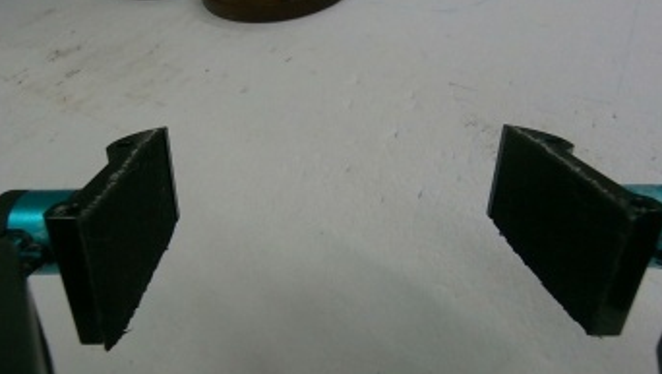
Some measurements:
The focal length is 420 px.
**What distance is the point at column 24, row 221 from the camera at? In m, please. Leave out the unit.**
0.072

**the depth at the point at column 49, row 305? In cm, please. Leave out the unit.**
13.2

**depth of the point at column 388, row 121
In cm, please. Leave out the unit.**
18.3

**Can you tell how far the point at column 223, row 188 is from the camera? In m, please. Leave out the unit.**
0.163

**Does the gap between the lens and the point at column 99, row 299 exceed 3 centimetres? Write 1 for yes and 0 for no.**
1

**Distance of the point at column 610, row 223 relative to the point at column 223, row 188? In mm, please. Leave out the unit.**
126

